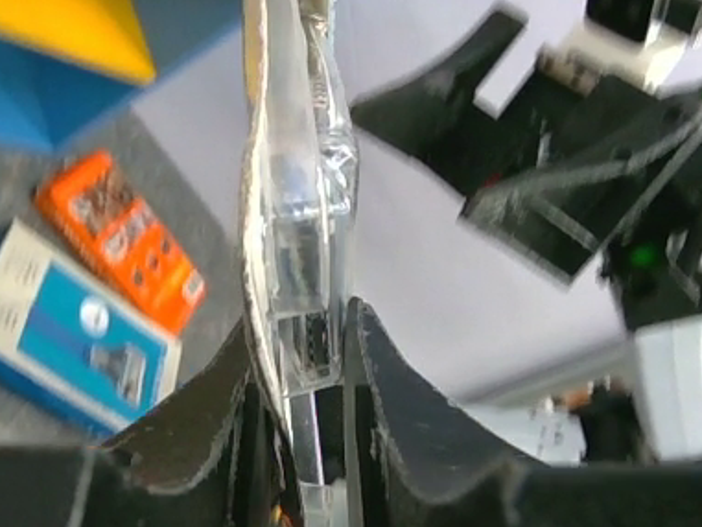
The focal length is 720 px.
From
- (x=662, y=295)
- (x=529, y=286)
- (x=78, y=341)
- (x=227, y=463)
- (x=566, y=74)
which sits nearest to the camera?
(x=227, y=463)

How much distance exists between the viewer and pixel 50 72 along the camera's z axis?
0.65m

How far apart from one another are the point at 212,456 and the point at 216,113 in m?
0.78

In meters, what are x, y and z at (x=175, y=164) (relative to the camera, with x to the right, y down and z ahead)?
(-0.207, -0.116, 0.837)

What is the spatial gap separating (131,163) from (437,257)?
386 millimetres

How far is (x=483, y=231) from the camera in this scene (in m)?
0.31

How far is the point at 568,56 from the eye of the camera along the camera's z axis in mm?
391

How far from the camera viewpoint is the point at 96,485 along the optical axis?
1.43 inches

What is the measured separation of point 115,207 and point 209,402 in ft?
2.02

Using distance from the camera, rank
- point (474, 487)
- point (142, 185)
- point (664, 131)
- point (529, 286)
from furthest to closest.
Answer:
point (529, 286) > point (142, 185) > point (664, 131) > point (474, 487)

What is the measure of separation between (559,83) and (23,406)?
1.399 feet

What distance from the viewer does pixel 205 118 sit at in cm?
81.9

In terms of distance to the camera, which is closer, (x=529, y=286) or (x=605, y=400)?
(x=605, y=400)

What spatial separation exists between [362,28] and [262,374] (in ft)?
2.35

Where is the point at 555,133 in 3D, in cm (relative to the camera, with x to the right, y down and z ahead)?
(10.7, -6.9, 38.1)

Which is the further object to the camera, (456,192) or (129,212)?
(129,212)

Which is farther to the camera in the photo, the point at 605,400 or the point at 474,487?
the point at 605,400

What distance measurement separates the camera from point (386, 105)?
0.37 m

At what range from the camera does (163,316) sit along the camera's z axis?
66.4 cm

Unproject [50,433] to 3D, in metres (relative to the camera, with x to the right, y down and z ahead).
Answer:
(-0.224, 0.127, 0.533)

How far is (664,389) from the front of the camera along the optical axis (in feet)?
1.81

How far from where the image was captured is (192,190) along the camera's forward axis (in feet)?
2.76

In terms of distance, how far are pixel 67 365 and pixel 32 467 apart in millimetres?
542
